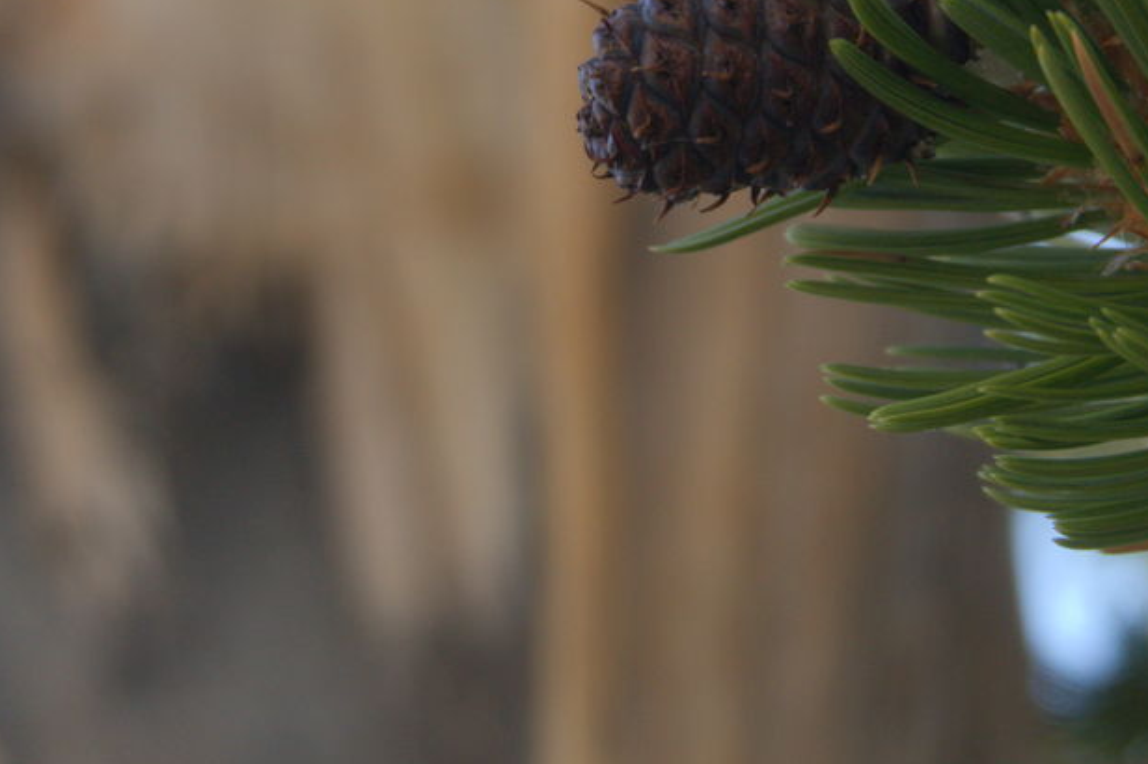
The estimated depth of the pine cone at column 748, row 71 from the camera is 245 mm.
